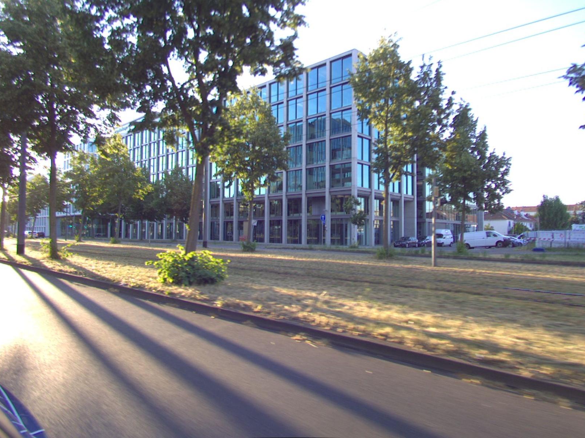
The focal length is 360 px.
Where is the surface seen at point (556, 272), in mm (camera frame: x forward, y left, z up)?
(11598, -8478, -1681)

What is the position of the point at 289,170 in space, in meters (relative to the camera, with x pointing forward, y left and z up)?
(24.31, 0.21, 3.15)

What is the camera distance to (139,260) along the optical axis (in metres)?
16.9

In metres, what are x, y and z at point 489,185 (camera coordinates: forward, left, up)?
(25.24, -13.71, 2.29)

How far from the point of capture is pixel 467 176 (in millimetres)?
24255

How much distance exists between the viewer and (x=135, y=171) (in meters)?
36.9

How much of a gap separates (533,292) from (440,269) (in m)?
5.05

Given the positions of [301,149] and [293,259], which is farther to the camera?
[301,149]

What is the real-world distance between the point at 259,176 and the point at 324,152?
28.1 metres

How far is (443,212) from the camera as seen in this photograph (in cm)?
6442

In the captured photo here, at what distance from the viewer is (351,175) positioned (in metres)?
46.2

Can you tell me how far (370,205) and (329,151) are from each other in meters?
8.90

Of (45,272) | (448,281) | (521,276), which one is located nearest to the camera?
(448,281)

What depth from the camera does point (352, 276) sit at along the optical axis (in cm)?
1045

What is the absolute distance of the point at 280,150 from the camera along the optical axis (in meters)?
22.4

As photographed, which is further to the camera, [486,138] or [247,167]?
[486,138]

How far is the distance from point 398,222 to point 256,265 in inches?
1693

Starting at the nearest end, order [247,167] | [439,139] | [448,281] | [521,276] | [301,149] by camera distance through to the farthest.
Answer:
[448,281] → [521,276] → [439,139] → [247,167] → [301,149]

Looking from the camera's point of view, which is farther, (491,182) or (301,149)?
(301,149)

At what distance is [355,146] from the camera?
46.3 meters

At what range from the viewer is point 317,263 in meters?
15.0

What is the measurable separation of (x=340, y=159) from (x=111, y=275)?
4022 cm

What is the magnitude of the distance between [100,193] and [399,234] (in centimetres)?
4316
